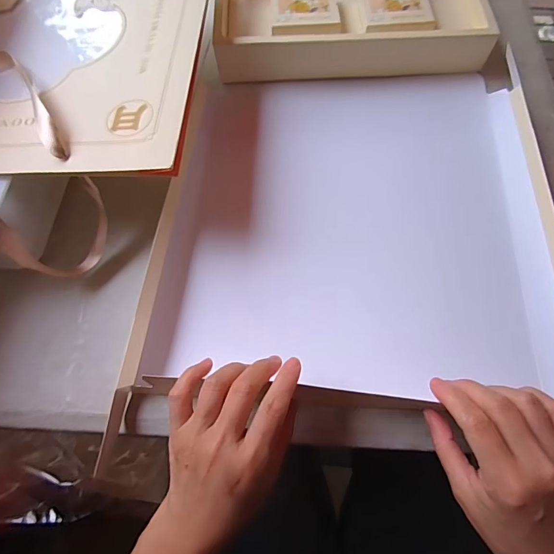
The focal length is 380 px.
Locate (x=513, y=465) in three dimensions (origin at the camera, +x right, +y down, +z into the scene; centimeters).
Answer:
(14.6, 11.5, 23.4)

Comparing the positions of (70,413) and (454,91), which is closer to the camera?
(70,413)

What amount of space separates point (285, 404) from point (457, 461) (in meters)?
0.130

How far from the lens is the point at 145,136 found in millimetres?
342

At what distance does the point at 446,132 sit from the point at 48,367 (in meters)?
0.521

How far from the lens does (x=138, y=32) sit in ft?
1.301

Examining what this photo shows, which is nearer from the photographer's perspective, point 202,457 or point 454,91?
point 202,457

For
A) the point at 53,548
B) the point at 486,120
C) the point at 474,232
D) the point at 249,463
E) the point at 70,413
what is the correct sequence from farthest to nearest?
the point at 53,548
the point at 486,120
the point at 474,232
the point at 70,413
the point at 249,463

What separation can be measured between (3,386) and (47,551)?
45.4cm

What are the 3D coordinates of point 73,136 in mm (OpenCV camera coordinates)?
(-182, -129, 350)

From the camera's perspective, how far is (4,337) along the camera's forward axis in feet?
1.350

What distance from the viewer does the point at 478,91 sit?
1.536ft

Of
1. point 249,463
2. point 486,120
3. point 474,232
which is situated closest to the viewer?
point 249,463

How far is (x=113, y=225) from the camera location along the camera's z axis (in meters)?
0.453

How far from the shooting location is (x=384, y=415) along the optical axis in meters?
0.358

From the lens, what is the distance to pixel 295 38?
1.521 feet

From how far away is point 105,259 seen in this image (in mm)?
425

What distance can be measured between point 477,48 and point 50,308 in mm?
589

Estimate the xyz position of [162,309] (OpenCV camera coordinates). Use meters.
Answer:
(-0.108, 0.030, 0.379)

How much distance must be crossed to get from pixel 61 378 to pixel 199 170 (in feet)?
0.839

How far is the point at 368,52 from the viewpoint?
481 mm

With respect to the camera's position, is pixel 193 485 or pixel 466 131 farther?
pixel 466 131

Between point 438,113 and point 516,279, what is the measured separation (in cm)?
24.1
